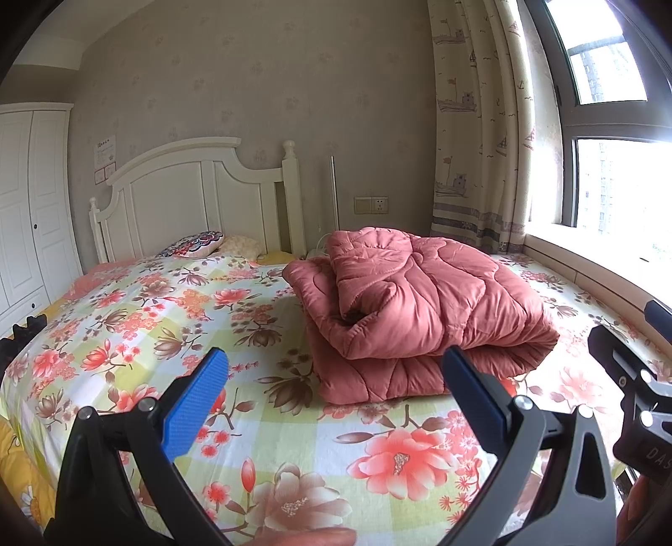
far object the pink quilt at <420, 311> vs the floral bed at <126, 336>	The floral bed.
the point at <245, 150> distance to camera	1168 millimetres.
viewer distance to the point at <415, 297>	203 millimetres.
